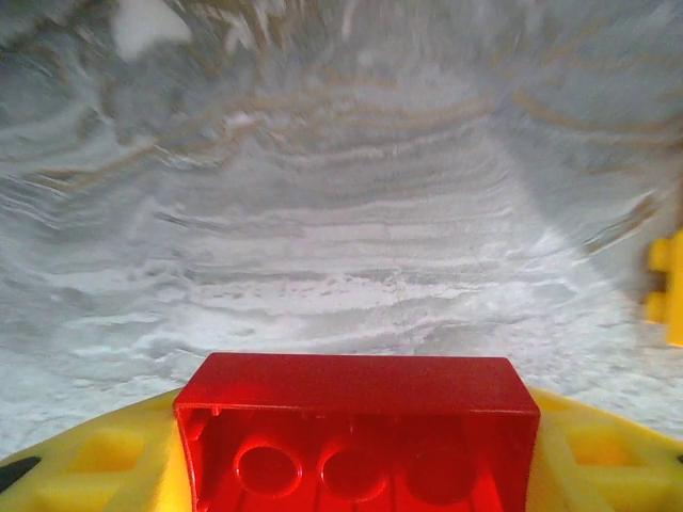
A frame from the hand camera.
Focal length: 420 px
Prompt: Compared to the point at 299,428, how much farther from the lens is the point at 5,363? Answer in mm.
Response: 64

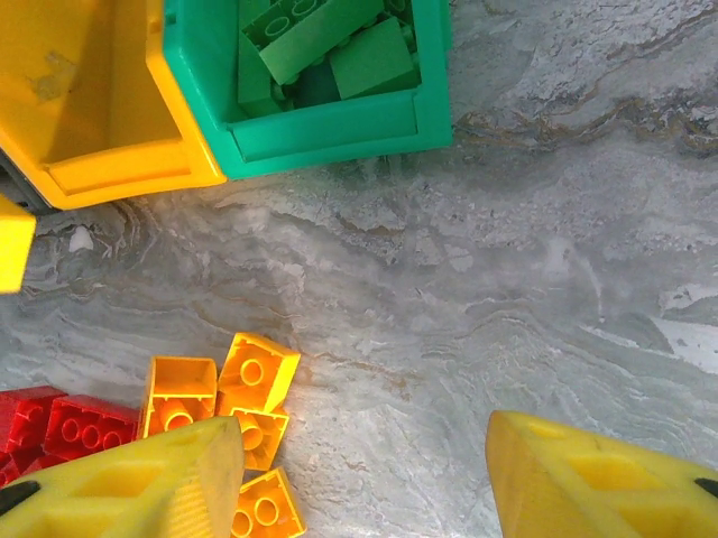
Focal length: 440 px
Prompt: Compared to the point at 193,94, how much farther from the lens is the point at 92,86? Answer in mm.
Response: 86

